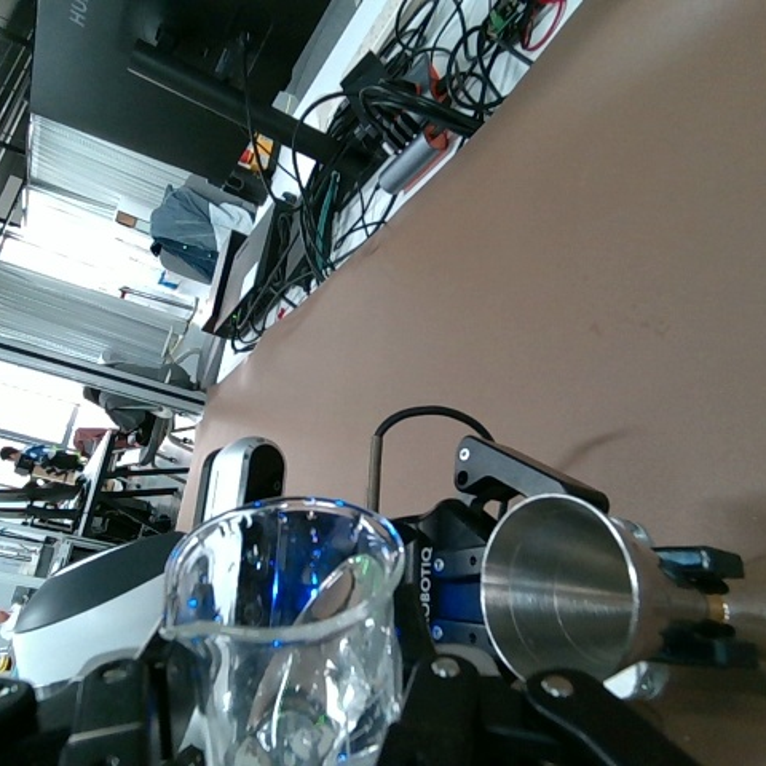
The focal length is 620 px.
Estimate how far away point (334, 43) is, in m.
1.292
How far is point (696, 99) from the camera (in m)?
0.347
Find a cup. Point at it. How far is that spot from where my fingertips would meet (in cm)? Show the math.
Where the fingertips would meet: pixel (300, 610), depth ≈ 16.4 cm
Cup: pixel (281, 586), depth ≈ 15.0 cm
Ahead = object depth − fingertip depth = 15.0 − 16.4 = -1.4 cm
Right of the fingertips ≈ -0.4 cm
Down from the fingertips ≈ -1.1 cm
Total distance = √(ahead² + right² + down²) = √((-1.4)² + (-0.4)² + (-1.1)²) = 1.8 cm
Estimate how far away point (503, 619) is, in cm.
20.6
